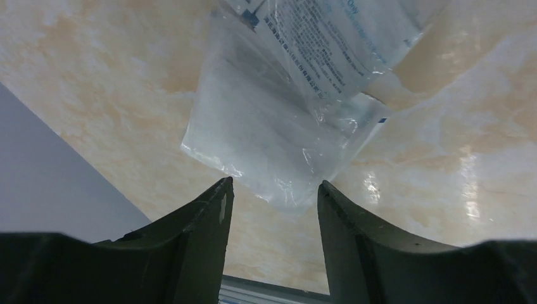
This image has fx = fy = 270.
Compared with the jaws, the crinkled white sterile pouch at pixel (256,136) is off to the left.
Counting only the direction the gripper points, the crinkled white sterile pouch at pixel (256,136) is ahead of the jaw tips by 31 mm.
